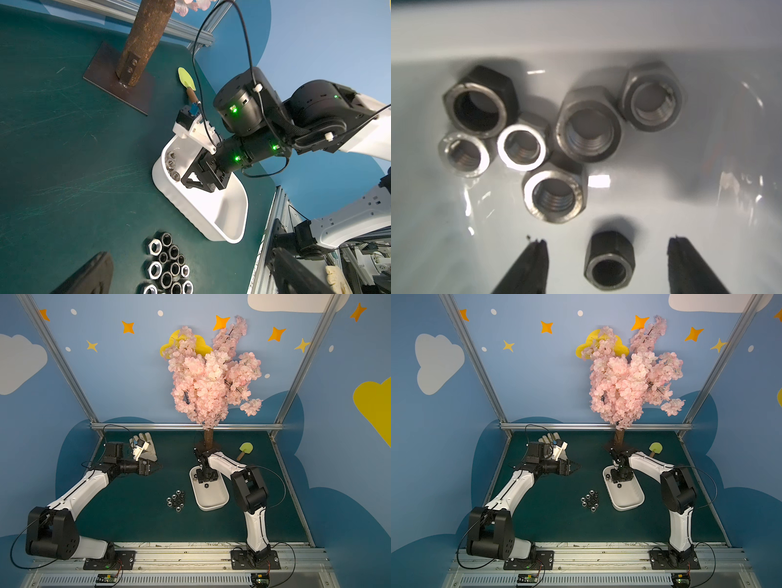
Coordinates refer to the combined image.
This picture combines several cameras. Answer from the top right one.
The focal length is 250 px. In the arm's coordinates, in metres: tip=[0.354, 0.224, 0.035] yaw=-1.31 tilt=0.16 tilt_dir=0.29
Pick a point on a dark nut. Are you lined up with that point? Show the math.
Dark nut: at (610, 264)
Where the gripper would land: (602, 245)
Offset right in the picture ≈ 0.004 m
Offset up in the picture ≈ -0.011 m
Picture right, in the arm's axes = (cos(yaw), sin(yaw)) = (cos(-1.31), sin(-1.31)) = (0.258, -0.966)
Picture up, in the arm's axes = (-sin(yaw), cos(yaw)) = (0.966, 0.258)
Move = offset right · picture right + offset up · picture up = 0.004 · (0.258, -0.966) + (-0.011) · (0.966, 0.258) = (-0.010, -0.007) m
Target = tip + move = (0.354, 0.224) + (-0.010, -0.007) = (0.344, 0.217) m
Length of the move = √((-0.010)² + (-0.007)²) = 0.012 m
Lined up (within 0.02 m)? 0.012 < 0.02, so yes
